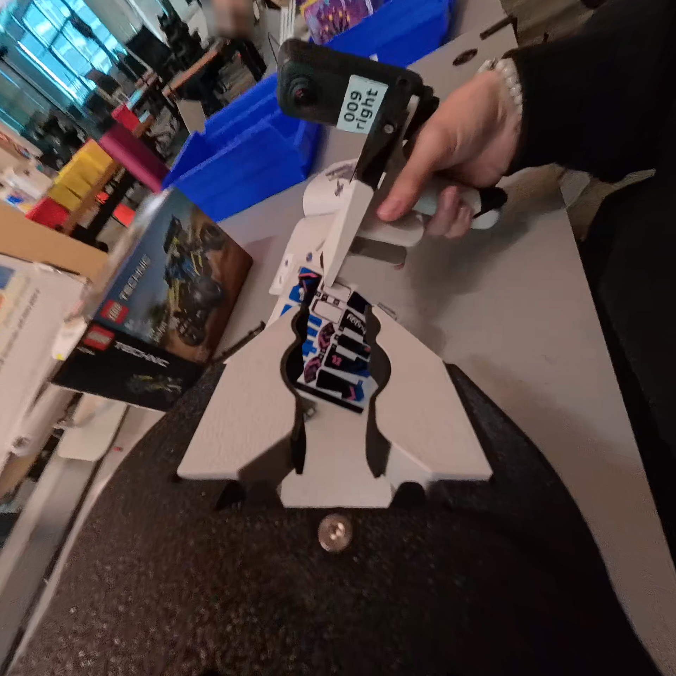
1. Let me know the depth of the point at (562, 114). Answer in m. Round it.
Approximately 0.19 metres.
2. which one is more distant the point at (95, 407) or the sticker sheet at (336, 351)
The point at (95, 407).
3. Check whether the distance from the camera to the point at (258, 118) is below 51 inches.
Yes.
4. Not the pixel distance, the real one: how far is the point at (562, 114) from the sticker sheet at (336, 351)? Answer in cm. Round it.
Approximately 22 centimetres.
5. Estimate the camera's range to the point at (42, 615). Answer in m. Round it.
Approximately 0.33 metres.
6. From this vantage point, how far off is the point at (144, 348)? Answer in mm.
Approximately 325 millimetres.
